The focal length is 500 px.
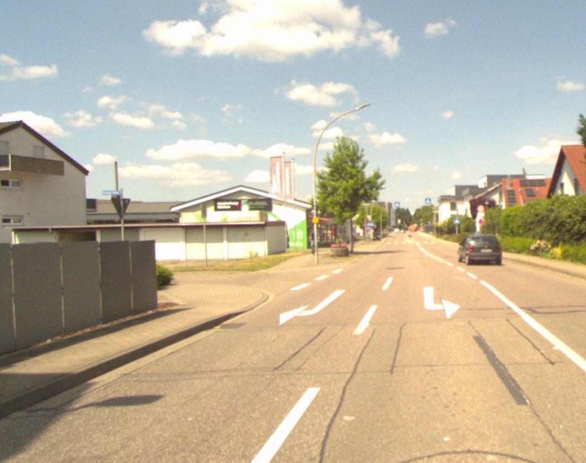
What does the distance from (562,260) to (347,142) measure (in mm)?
19252

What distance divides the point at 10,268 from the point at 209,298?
7.31m

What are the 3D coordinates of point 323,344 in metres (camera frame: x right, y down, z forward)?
(0.57, 1.77, 7.94)

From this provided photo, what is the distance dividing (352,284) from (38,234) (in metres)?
28.9

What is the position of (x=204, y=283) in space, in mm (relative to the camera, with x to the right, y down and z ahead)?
(-2903, 1933, 20109)

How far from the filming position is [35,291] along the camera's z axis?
324 inches

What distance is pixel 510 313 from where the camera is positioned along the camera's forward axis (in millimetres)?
9244

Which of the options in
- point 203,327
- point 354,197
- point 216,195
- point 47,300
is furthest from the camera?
point 216,195

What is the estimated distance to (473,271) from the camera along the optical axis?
19.0 m

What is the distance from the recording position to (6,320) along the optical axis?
304 inches

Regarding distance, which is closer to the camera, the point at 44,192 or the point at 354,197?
the point at 354,197

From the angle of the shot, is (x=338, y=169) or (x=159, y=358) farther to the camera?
(x=338, y=169)

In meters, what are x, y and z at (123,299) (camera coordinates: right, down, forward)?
(-2.84, 1.25, 10.20)

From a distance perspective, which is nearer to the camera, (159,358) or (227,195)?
(159,358)

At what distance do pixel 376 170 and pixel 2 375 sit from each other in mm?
31502

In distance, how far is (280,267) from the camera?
25.2 metres

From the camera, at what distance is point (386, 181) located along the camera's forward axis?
119ft

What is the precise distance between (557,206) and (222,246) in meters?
22.2

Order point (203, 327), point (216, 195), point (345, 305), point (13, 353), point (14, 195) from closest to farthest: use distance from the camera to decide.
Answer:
point (13, 353) < point (203, 327) < point (345, 305) < point (14, 195) < point (216, 195)

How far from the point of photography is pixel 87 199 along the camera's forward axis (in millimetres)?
49820

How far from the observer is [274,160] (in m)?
37.3

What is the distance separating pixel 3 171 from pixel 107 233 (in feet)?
35.8

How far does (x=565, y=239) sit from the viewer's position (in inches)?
876
